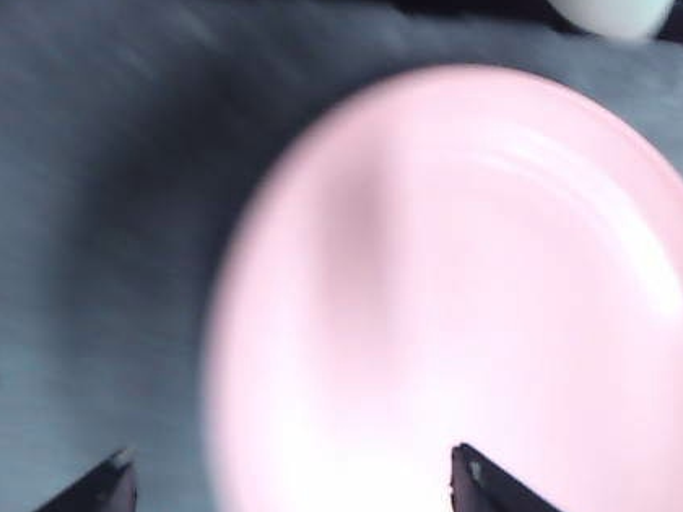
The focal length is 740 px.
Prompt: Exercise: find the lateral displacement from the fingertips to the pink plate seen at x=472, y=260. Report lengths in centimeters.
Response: Right 6.1 centimeters.

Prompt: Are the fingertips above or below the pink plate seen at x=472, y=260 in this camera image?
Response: Below.

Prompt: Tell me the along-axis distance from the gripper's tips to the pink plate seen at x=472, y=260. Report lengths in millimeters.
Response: 139 millimeters.

